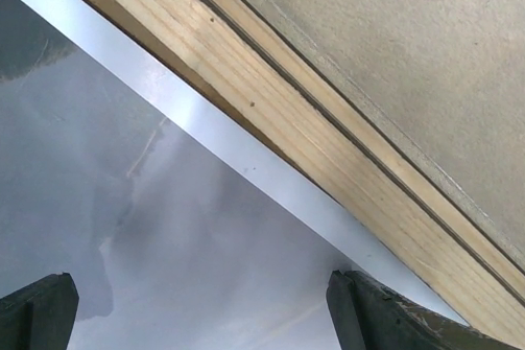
Follow the gripper's pointing line: does it get within 1.9 inches of the pane seen at (x=491, y=51)? (yes/no)
Answer:
No.
